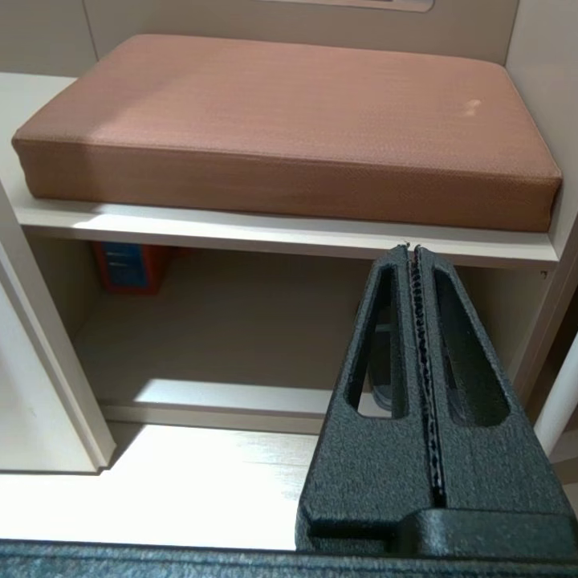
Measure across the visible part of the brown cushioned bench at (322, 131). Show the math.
Physical span ≈ 66.2 cm
Endpoints: (37, 112), (547, 147)
Apparent span = √((547 − 37)² + (147 − 112)²) = 511 px
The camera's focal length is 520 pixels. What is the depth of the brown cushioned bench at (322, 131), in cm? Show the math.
Distance from the camera = focal length × physical span ÷ apparent span = 520 × 66.2 ÷ 511 = 67.4 cm
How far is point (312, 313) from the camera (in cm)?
104.7
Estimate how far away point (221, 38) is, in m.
0.935
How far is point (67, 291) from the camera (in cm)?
91.3
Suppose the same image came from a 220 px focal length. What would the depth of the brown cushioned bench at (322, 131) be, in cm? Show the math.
Distance from the camera = focal length × physical span ÷ apparent span = 220 × 66.2 ÷ 511 = 28.5 cm
